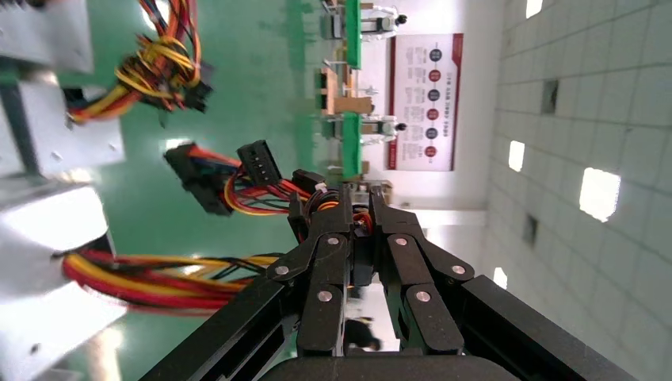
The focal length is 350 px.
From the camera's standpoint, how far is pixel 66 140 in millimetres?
281

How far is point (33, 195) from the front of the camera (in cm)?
26.1

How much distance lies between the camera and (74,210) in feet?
0.961

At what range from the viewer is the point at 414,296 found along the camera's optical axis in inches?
3.47

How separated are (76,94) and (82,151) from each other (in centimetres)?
4.7

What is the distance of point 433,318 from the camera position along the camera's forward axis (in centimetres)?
8.0

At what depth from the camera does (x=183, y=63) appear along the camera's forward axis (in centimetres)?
29.4

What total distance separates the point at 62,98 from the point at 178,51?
0.098 metres

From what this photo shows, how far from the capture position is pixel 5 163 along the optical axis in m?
0.244

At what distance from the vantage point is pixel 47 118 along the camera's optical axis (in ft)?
0.864

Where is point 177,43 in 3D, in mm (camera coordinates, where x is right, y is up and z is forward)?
(-138, 130, 294)

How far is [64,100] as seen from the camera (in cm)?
27.7

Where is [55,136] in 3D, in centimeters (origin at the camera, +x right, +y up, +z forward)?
(-22.4, 4.6, 27.1)

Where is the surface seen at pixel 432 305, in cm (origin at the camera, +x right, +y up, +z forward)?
(2.3, -2.7, 8.5)
